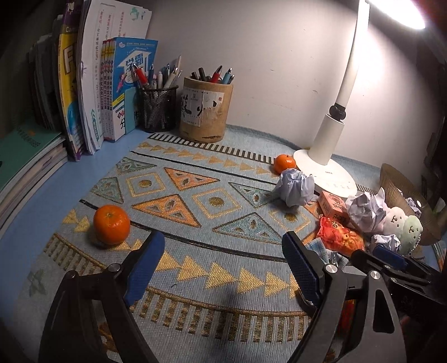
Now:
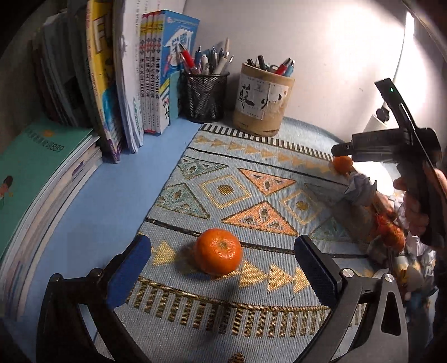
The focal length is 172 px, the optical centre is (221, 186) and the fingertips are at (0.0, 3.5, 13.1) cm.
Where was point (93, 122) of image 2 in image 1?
[63, 127]
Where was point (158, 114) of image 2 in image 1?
[112, 123]
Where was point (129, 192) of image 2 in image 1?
[77, 182]
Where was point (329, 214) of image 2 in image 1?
[249, 212]
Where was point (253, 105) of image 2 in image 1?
[191, 113]
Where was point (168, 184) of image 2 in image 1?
[103, 177]
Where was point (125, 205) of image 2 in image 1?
[71, 191]
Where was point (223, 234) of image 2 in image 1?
[115, 208]
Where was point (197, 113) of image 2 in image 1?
[149, 124]
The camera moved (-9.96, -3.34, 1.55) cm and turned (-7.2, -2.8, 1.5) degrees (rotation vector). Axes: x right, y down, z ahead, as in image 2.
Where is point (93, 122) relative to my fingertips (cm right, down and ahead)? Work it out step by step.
Match in image 1: (63, 127)
Lens distortion: too large to triangulate
Depth ≈ 17.1 cm
Right of the camera ≈ -17.2 cm
Down from the camera ≈ -8.6 cm
Offset = (right, down, depth) - fingertips = (-17.2, -8.6, 17.1) - (0.0, 3.5, 13.1) = (-17.2, -12.1, 4.0) cm
Between the fingers? no
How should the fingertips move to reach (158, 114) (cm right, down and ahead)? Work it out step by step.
Match in image 1: (112, 123)
Lens distortion: too large to triangulate
Depth ≈ 24.6 cm
Right of the camera ≈ -10.2 cm
Down from the camera ≈ -11.6 cm
Offset = (right, down, depth) - fingertips = (-10.2, -11.6, 24.6) - (0.0, 3.5, 13.1) = (-10.2, -15.1, 11.5) cm
Between the fingers? no
